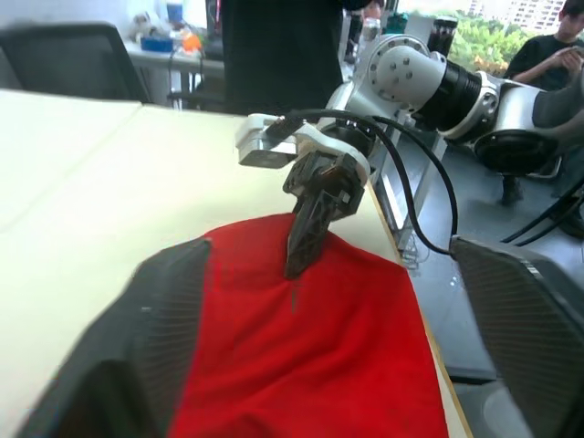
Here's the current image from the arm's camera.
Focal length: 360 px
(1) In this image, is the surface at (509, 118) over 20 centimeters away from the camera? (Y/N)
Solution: Y.
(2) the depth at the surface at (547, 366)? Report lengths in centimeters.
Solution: 7 centimeters.
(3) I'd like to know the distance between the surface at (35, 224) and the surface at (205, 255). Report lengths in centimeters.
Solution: 35 centimeters.
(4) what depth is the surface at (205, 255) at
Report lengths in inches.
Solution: 4 inches.
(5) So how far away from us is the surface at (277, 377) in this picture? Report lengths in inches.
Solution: 9 inches.
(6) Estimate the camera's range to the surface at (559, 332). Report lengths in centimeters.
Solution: 6 centimeters.
